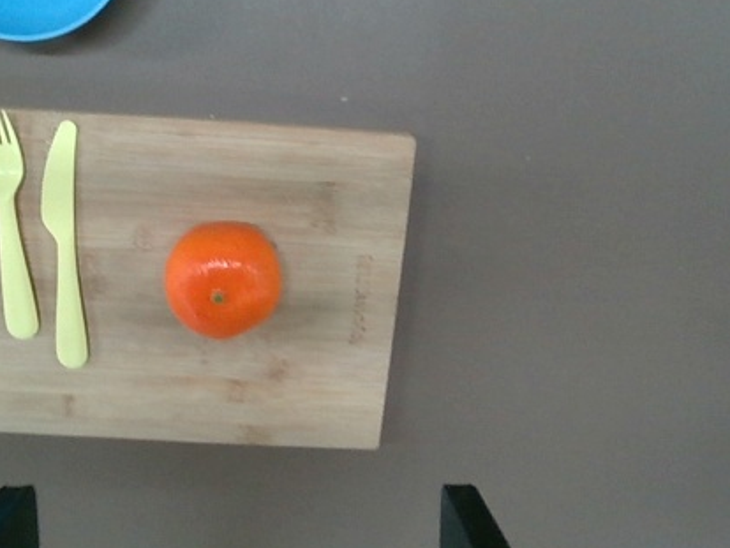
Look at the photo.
Tell me the width of the orange at (221, 268) in the real world.
Options: 0.11 m | 0.07 m | 0.27 m | 0.17 m
Answer: 0.07 m
Can you estimate how far the yellow knife at (57, 208) is from the orange at (221, 268)?
Options: 0.12 m | 0.21 m
Answer: 0.12 m
Estimate depth: the yellow knife at (57, 208).
Options: 0.99 m | 0.45 m | 1.47 m | 0.67 m
Answer: 0.45 m
